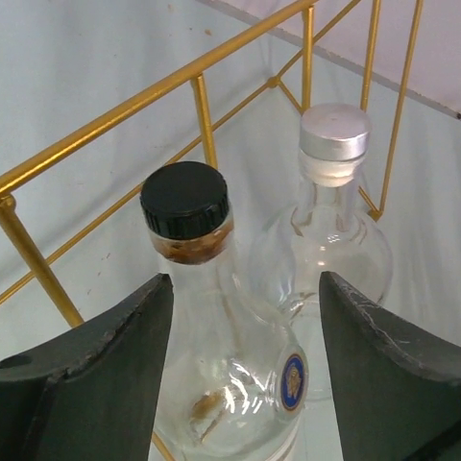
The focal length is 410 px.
To move the silver-capped bottle at <321, 237> toward the middle of the image, do I slide it right or left? Answer: left
Measuring horizontal pixel position from the image's left edge, is the silver-capped bottle at <321, 237> nearer to that edge than the black cap at <184, 196>? Answer: no
If a flash went off at the camera, which object would its light reach first, the black cap at <184, 196> or the silver-capped bottle at <321, 237>? Answer: the black cap
If the camera faces along -z, as in OpenGL, which would have the smaller z coordinate, the silver-capped bottle at <321, 237> or the black cap at <184, 196>? Answer: the silver-capped bottle
